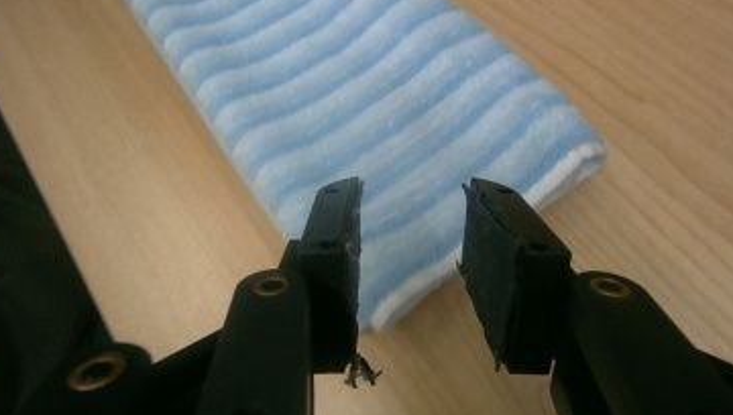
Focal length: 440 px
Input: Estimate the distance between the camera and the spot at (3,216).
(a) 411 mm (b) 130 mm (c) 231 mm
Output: (c)
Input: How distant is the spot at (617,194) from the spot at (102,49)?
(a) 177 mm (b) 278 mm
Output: (b)
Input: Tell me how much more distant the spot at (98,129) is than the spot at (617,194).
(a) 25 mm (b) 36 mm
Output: (b)
